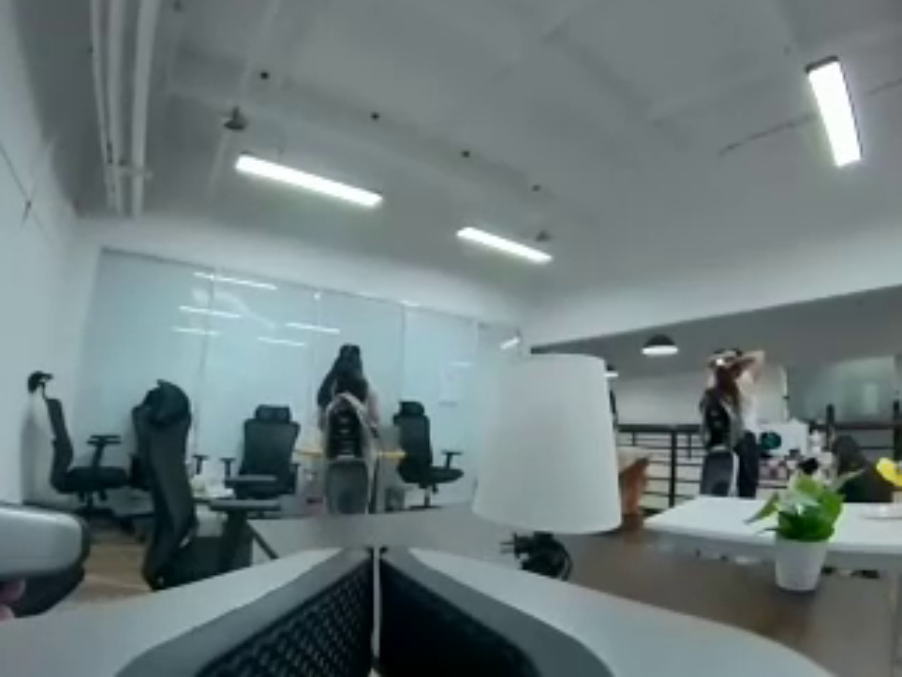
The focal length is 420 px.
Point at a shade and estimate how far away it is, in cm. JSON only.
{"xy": [546, 476], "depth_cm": 37.7}
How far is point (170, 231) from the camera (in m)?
3.76
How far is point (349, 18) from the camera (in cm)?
257.6
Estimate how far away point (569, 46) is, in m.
2.62
